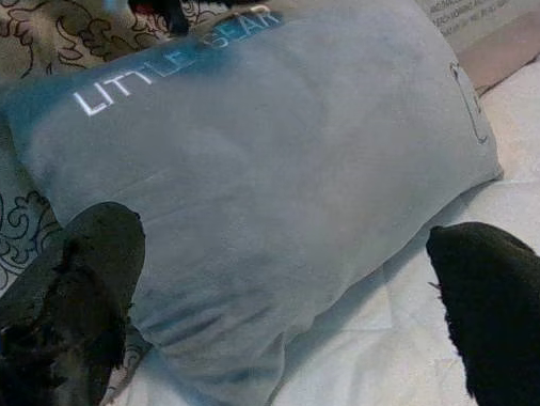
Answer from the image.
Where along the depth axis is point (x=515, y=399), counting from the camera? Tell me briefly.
Point (x=515, y=399) sits about 2.9 inches away.
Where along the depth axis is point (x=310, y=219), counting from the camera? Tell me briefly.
Point (x=310, y=219) sits about 11.0 inches away.
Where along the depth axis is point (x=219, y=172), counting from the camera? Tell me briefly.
Point (x=219, y=172) sits about 10.0 inches away.
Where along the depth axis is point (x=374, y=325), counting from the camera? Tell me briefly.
Point (x=374, y=325) sits about 12.7 inches away.
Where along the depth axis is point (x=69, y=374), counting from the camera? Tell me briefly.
Point (x=69, y=374) sits about 2.5 inches away.
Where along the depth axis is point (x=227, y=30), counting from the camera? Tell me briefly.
Point (x=227, y=30) sits about 11.8 inches away.
